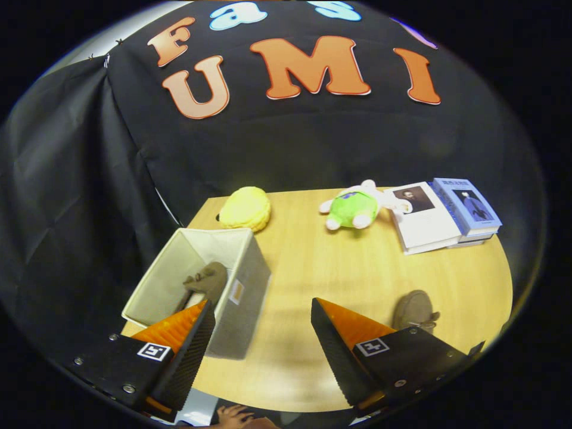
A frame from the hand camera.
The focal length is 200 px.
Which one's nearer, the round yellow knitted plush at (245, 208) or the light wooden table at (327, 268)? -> The light wooden table.
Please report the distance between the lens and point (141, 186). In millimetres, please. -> ~762 millimetres.
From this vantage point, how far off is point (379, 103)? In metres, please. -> ~0.506 metres.
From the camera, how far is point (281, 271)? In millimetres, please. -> ~454 millimetres.
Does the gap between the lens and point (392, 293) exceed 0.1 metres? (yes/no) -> Yes.
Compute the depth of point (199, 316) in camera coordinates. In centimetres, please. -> ~10.1 centimetres.
